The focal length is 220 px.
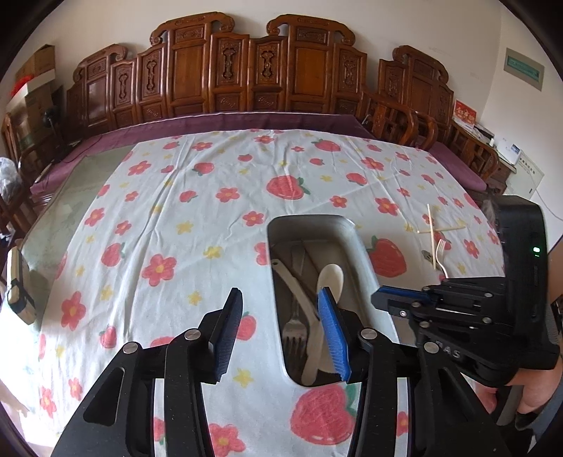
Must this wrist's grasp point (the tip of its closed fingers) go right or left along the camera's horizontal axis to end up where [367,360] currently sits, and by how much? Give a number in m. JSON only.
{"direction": "right", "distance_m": 0.034}

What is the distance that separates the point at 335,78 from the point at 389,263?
3.956 ft

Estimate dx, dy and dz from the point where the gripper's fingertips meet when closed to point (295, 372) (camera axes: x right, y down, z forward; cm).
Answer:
(1.5, 10.6, 6.6)

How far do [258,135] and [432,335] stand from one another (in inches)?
24.35

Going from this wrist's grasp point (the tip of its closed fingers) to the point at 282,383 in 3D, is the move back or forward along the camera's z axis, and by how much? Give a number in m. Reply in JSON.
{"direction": "forward", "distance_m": 0.069}

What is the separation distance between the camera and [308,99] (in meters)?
1.07

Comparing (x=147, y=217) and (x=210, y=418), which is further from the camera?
(x=147, y=217)

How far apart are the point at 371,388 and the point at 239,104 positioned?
4.345ft

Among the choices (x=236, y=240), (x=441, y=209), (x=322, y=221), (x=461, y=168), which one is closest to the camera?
(x=322, y=221)

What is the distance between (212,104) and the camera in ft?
3.38

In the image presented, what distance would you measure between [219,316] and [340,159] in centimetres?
51.9

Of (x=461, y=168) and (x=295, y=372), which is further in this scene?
(x=461, y=168)

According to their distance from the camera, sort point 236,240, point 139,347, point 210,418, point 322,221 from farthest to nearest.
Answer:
point 236,240 > point 322,221 > point 210,418 > point 139,347

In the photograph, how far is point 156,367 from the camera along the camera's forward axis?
6.4cm

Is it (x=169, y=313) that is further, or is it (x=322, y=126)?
(x=322, y=126)

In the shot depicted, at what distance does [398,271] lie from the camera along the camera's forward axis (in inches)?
12.07

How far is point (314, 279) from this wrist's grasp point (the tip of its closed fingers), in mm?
165

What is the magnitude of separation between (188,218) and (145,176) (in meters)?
0.21

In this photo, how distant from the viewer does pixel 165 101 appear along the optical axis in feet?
3.16

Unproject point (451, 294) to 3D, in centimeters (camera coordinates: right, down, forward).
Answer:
(15.3, 4.9, 14.5)

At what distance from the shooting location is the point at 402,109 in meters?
0.70

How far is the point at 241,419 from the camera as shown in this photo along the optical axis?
0.17 metres

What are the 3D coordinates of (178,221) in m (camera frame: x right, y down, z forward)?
(-0.175, -0.031, 0.340)

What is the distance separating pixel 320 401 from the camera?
0.19 meters

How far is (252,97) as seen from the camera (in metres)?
1.04

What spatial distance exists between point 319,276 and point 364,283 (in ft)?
0.20

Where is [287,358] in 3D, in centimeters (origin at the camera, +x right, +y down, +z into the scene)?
(0.7, 12.9, 20.8)
